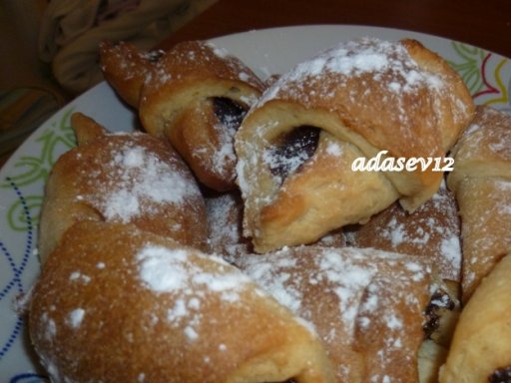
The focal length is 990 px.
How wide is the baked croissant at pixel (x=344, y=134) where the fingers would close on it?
5.4 cm.

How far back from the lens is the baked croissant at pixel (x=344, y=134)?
29.1 cm.

